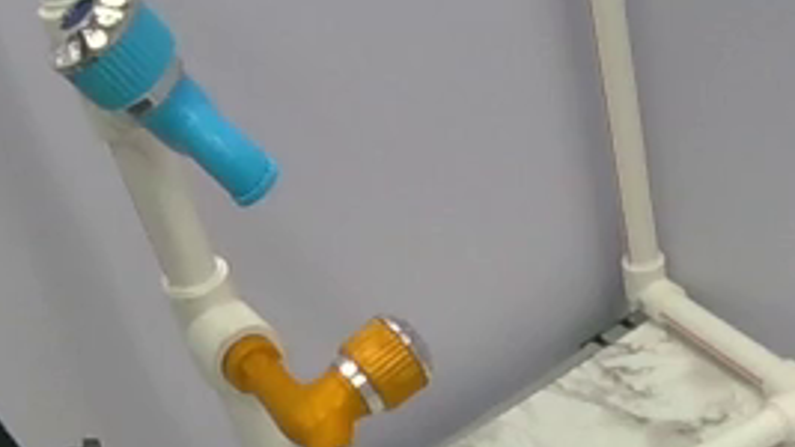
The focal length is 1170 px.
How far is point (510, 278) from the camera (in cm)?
91.4
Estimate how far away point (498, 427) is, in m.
0.905
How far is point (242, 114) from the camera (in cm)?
74.1
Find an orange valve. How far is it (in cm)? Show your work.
Position in the image: (379, 371)
Endpoints: (277, 422), (411, 333)
Apparent span = sqrt((411 - 277)^2 + (422 - 333)^2) = 161 px
Actual span: about 7.1 cm
Depth = focal length * actual span / apparent span = 1170 * 7.1 / 161 = 51.6 cm
